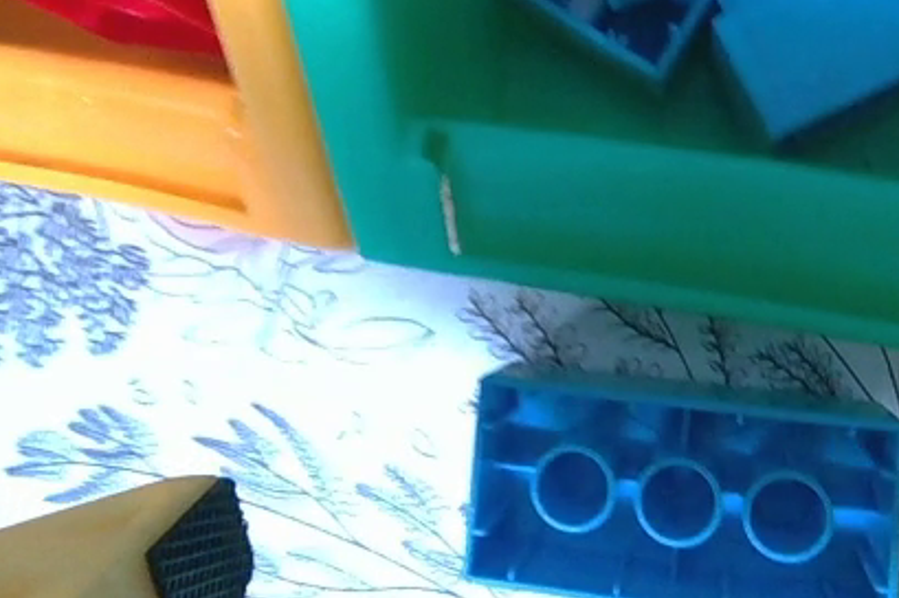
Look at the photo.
On which side, left or right, of the fingers is the blue lego at (682, 504)?
The lateral correction needed for the blue lego at (682, 504) is to the right.
Find the distance between the blue lego at (682, 504) and the camera.
The distance between the lens and the blue lego at (682, 504) is 12.5 centimeters.
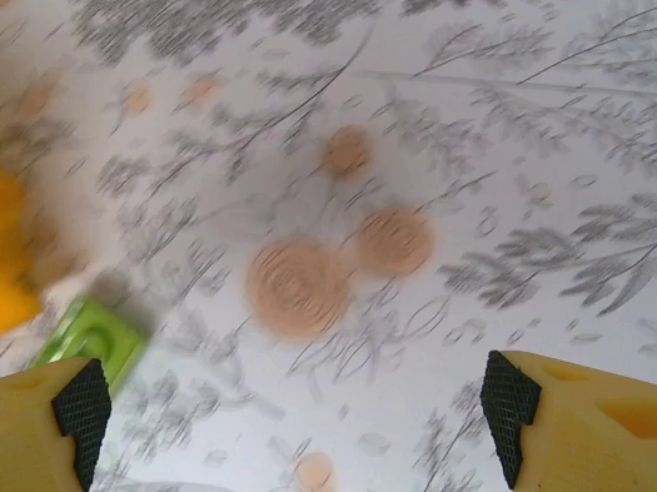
On which side, left or right, of the fingers is the loose lime lego at (93, 336)?
The lateral correction needed for the loose lime lego at (93, 336) is to the left.
Find the distance between the loose lime lego at (93, 336) and the camera.
The distance between the lens and the loose lime lego at (93, 336) is 18.2 centimeters.
